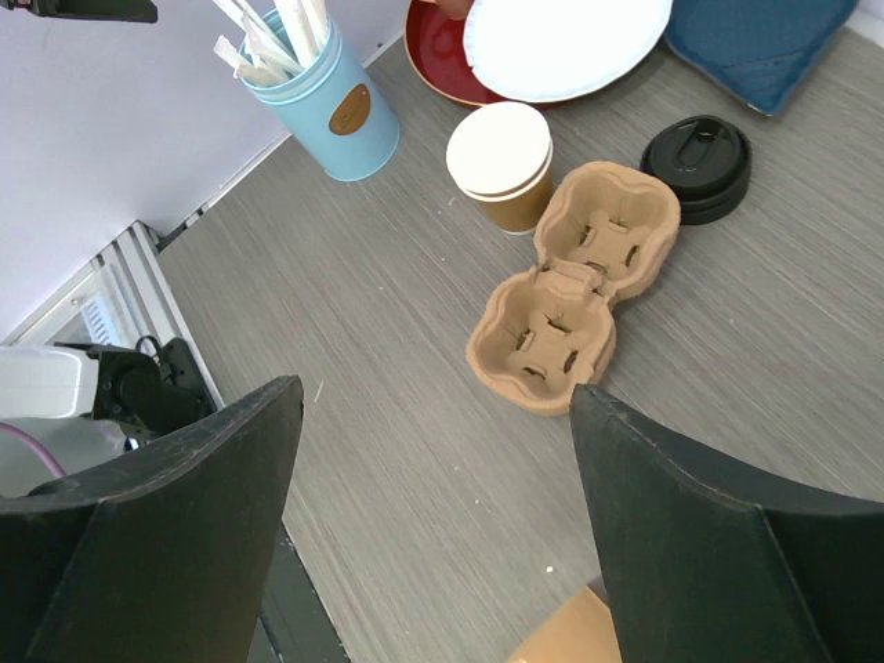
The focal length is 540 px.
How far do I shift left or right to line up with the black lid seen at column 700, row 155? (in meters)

Close to 0.218m to the right.

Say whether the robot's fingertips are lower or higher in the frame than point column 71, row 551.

In the frame, the robot's fingertips appear higher than point column 71, row 551.

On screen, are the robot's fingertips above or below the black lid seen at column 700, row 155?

The robot's fingertips appear below the black lid seen at column 700, row 155 in the 2D image.

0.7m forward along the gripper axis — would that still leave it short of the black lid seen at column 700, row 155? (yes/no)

no

